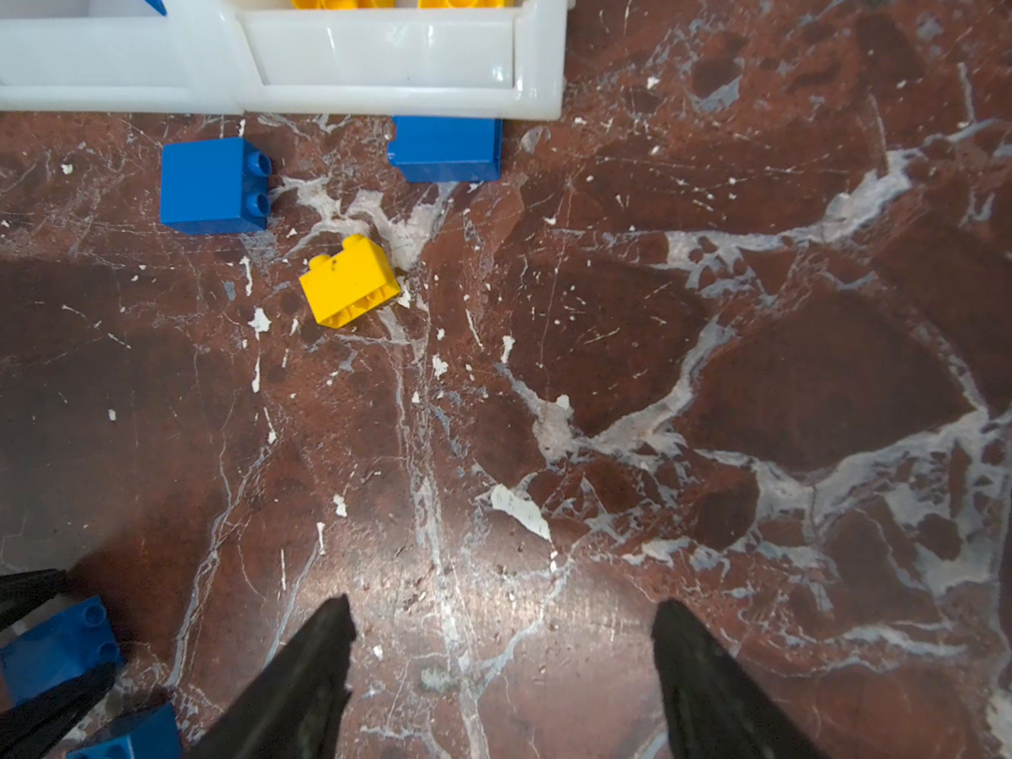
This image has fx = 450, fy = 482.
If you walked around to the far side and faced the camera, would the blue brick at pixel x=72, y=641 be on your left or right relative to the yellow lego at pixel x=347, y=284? right
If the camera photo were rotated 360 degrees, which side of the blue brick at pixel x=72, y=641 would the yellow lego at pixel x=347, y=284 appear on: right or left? right
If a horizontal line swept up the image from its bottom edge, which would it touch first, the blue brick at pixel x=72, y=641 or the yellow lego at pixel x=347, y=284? the blue brick
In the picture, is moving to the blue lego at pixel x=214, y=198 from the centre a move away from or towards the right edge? away from
